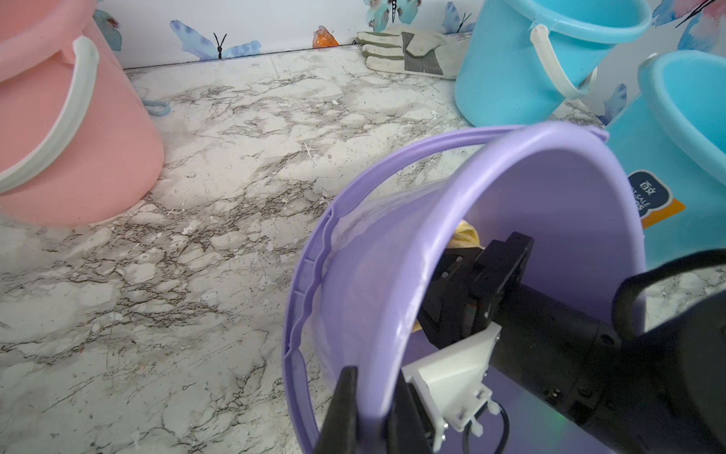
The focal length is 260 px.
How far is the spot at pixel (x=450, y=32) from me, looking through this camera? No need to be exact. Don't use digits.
Sixty-four centimetres.
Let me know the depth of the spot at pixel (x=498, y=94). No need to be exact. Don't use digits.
Forty centimetres.
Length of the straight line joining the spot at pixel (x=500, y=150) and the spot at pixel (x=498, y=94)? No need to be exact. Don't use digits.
Thirty-eight centimetres.
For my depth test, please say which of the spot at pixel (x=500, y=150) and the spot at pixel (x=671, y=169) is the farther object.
The spot at pixel (x=671, y=169).
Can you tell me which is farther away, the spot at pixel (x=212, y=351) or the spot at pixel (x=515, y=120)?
The spot at pixel (x=515, y=120).
